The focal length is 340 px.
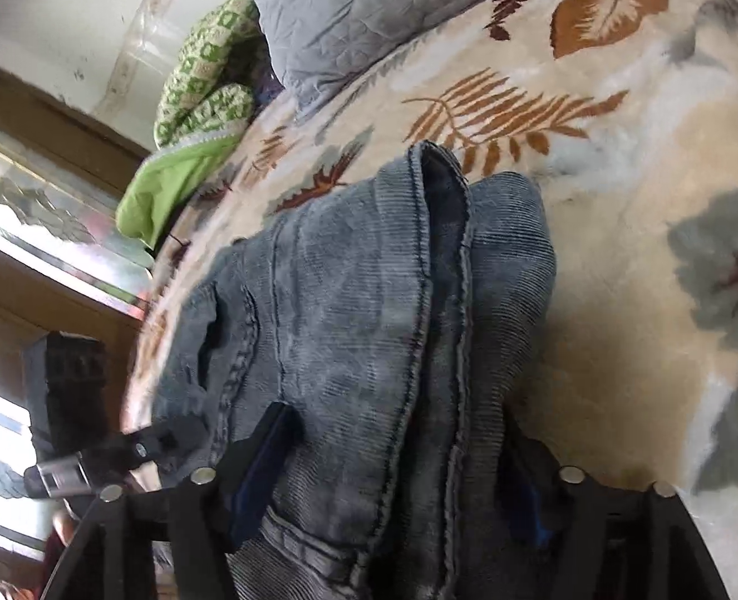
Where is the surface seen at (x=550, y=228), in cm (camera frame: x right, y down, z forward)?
(7.7, -3.1, 12.9)

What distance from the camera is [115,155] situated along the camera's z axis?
0.941 metres

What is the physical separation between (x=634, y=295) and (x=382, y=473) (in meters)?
0.099

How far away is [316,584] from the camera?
7.5 cm

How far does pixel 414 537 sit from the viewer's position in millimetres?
74

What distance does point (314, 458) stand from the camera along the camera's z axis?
9.7 cm

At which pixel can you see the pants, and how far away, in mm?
(377,325), 97 mm

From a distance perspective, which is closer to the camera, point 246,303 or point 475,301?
point 475,301

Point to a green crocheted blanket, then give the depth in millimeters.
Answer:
[198, 85], 537 millimeters

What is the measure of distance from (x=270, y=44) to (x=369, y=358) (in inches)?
21.91

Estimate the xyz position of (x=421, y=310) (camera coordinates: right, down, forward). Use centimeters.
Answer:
(1.4, 0.3, 9.0)

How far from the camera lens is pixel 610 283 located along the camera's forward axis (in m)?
0.100

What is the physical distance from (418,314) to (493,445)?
0.042m

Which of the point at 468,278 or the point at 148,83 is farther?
the point at 148,83

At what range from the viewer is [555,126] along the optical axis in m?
0.148

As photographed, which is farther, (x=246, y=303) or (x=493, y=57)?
(x=493, y=57)

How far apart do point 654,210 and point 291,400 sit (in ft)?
0.501

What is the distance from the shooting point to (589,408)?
0.088 meters

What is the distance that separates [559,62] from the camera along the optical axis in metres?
0.170
